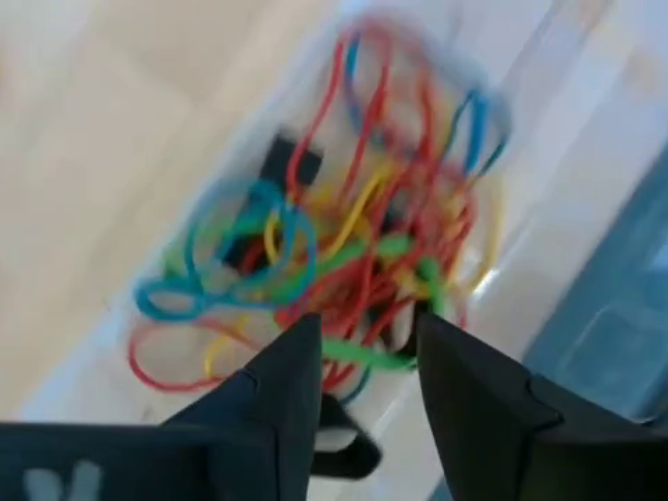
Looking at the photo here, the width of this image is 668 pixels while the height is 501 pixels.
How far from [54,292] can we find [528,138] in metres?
0.199

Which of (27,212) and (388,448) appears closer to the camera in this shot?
(27,212)

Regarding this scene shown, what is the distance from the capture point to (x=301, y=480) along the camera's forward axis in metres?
0.077

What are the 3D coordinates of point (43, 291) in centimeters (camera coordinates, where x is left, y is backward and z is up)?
(10.3, -15.4, -1.5)

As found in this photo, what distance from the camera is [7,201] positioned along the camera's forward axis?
0.147 metres

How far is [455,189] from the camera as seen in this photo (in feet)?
0.622

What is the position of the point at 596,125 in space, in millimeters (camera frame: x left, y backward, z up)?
(-119, -209, 56)

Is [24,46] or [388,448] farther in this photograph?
[388,448]

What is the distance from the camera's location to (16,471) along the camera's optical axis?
1.38 inches

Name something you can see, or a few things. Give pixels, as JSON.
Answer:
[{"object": "green band", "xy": [383, 361]}]

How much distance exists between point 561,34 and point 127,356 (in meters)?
0.221

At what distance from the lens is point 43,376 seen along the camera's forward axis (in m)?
0.158

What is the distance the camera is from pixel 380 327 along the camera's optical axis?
17.6cm

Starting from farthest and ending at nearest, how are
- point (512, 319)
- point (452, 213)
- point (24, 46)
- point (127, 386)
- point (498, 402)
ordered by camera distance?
point (512, 319) > point (452, 213) > point (127, 386) > point (24, 46) > point (498, 402)

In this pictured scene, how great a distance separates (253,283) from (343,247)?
3.6 centimetres

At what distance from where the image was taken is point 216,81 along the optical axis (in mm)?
160

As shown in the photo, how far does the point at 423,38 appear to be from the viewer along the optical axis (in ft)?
0.586

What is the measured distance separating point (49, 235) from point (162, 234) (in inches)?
1.48
